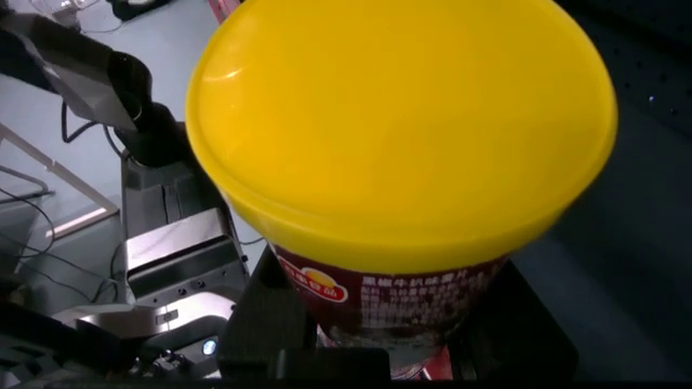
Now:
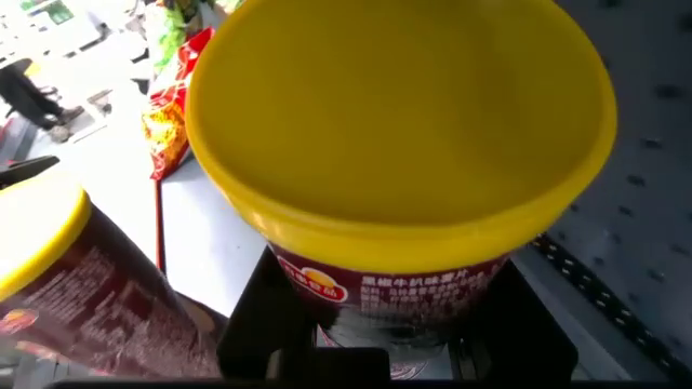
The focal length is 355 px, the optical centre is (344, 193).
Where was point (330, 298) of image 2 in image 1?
on the gripper
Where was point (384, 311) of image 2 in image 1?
on the gripper
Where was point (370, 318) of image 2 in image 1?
on the gripper
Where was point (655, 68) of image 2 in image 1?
out of view
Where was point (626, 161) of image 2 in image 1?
out of view
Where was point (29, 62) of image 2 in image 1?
out of view
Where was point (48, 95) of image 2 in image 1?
out of view
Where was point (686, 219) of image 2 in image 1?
out of view
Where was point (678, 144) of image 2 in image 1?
out of view
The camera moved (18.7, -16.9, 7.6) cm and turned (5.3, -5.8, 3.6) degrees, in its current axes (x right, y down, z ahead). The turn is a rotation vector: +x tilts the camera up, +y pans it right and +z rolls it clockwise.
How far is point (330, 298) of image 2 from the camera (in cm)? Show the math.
Match in image 1: it moves with the camera, so can't triangulate
Depth by eye ≈ 6.4 cm
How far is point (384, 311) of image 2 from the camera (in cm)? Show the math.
Match in image 1: it moves with the camera, so can't triangulate
Depth by eye ≈ 6.3 cm
